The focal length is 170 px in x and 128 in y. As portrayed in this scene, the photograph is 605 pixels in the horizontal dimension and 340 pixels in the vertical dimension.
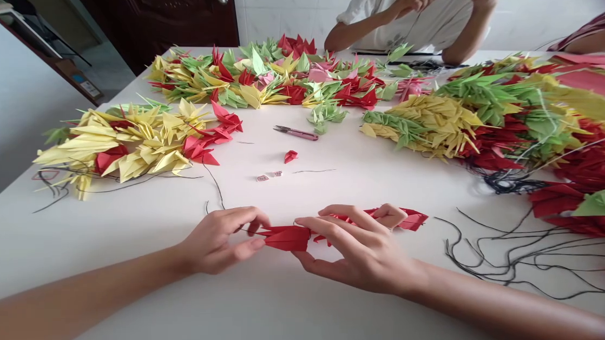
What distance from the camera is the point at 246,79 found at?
0.435m

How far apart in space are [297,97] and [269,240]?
1.517 feet

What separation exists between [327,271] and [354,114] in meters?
0.453

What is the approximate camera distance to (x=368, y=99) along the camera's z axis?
1.548 ft

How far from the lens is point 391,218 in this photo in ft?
0.641

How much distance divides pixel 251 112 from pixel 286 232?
1.255 feet

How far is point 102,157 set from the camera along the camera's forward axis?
0.247 meters

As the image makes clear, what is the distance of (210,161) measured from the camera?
30.4 cm

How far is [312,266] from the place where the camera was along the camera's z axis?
0.568ft

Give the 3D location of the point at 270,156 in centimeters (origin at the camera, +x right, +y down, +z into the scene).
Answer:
(-6.6, -3.6, 33.5)

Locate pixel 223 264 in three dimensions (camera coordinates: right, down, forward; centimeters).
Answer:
(-7.0, 11.3, 13.7)

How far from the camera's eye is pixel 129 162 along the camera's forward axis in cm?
24.0

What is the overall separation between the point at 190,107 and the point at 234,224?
0.387m

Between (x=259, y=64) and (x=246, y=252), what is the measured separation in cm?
53.4

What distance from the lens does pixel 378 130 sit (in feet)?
1.337

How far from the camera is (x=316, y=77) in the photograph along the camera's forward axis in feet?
1.626

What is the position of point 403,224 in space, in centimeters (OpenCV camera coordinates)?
(13.8, 10.4, 26.7)
